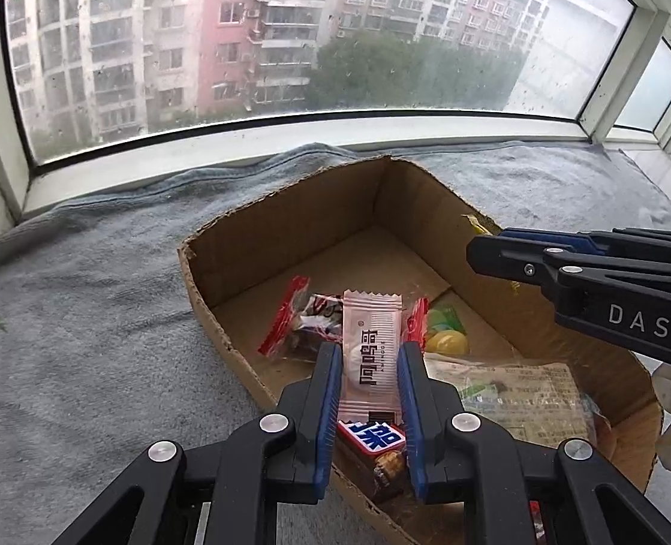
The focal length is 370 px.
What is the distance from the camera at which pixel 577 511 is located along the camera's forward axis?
0.046 m

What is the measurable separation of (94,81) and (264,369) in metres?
0.251

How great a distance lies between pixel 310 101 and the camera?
1.086 feet

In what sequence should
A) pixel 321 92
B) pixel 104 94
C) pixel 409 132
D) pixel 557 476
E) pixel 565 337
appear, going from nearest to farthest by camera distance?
pixel 557 476, pixel 565 337, pixel 104 94, pixel 321 92, pixel 409 132

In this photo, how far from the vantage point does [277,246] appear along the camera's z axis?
0.226 m

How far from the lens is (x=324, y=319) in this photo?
0.192 meters

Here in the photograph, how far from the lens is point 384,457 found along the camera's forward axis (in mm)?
132

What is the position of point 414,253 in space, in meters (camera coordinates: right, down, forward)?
(0.059, -0.014, 0.272)

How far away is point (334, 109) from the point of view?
13.79 inches

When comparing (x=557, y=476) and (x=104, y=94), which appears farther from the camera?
(x=104, y=94)

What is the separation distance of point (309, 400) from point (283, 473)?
2.3 centimetres

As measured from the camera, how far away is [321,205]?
0.234 metres

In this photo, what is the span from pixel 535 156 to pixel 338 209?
1.182ft

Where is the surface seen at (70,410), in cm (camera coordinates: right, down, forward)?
(-15.2, 7.8, 15.8)

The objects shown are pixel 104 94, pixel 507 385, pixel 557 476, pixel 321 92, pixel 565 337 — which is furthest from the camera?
pixel 321 92

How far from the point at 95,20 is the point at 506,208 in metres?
0.411

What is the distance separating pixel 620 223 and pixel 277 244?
46.2 centimetres

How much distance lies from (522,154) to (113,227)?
48.4cm

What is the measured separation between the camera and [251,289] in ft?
0.752

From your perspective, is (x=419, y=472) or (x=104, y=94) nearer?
(x=419, y=472)

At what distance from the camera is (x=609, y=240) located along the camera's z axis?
0.462 feet

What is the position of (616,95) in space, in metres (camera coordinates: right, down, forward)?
(0.518, -0.331, 0.480)

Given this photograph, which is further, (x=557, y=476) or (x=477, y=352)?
(x=477, y=352)
